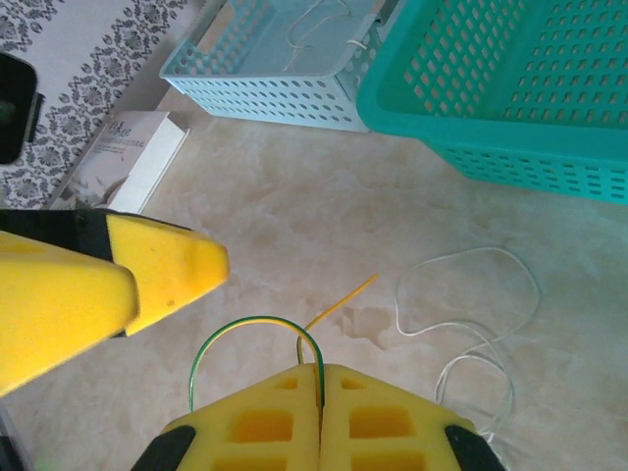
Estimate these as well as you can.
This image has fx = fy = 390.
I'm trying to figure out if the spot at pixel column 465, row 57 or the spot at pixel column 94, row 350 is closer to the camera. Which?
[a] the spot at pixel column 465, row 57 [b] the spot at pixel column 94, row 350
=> [a]
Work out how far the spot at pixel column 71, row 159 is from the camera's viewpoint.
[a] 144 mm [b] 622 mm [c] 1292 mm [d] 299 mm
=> [b]
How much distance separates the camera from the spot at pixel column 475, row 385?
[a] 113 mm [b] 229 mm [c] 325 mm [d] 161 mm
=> [b]
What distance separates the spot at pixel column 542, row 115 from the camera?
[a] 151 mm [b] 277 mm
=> [b]
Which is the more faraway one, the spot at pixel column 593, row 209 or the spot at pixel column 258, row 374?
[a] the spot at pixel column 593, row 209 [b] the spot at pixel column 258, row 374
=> [b]
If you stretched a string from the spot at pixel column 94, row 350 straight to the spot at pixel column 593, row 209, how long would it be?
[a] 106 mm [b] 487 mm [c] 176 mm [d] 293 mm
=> [b]
